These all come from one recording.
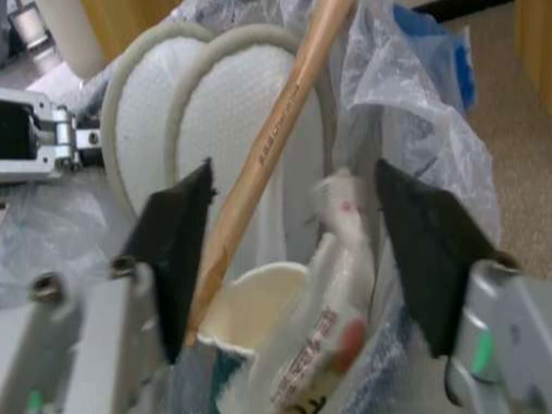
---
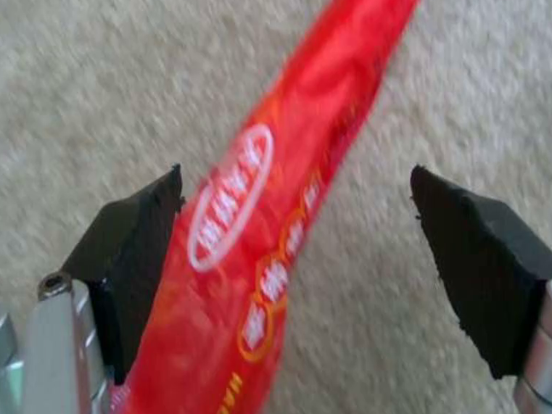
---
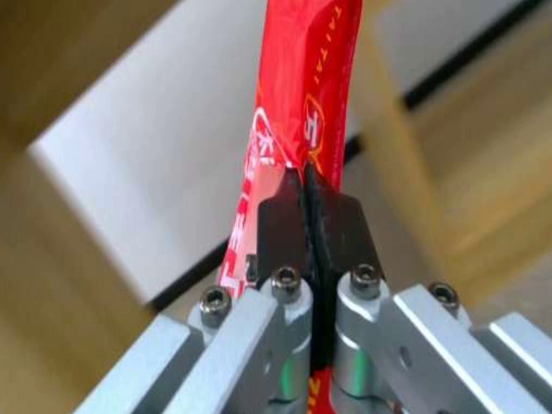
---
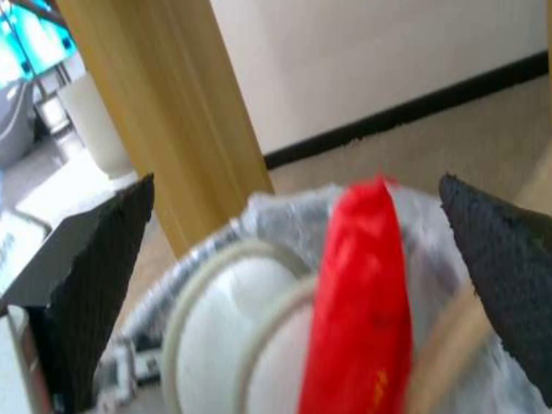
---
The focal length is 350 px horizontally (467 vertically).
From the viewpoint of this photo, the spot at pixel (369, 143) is 109 centimetres away.
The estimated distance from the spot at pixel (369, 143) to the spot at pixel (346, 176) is 14 centimetres.
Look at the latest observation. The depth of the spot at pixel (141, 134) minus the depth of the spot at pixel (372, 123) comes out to -57 centimetres.
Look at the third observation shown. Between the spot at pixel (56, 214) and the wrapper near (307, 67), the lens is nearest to the wrapper near (307, 67).
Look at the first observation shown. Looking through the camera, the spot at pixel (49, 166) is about 18 centimetres away.
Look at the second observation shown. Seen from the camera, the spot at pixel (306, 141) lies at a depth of 13 centimetres.
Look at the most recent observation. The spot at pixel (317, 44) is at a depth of 103 centimetres.
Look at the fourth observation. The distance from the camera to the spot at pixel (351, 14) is 97 centimetres.
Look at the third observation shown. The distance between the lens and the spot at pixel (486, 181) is 59 centimetres.
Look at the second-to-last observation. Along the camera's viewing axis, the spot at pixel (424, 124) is 81 centimetres out.
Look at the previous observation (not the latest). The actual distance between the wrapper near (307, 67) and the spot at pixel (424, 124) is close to 75 centimetres.
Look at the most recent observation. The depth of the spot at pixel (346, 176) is 101 centimetres.
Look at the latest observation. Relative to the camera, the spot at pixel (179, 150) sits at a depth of 60 centimetres.
